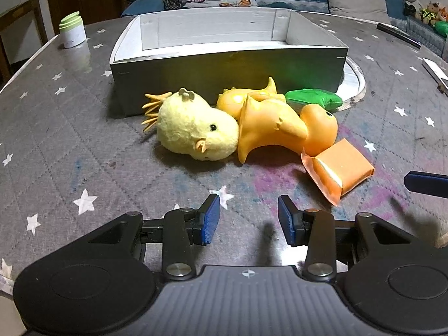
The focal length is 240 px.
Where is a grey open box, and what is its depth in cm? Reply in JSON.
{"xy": [228, 65], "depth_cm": 24.3}
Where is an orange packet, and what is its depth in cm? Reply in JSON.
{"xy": [341, 170], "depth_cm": 19.6}
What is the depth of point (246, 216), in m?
0.186
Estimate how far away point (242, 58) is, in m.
0.241
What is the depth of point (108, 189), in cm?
18.9
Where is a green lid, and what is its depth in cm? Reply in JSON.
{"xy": [70, 21], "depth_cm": 38.7}
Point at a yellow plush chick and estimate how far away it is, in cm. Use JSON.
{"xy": [196, 131], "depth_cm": 19.2}
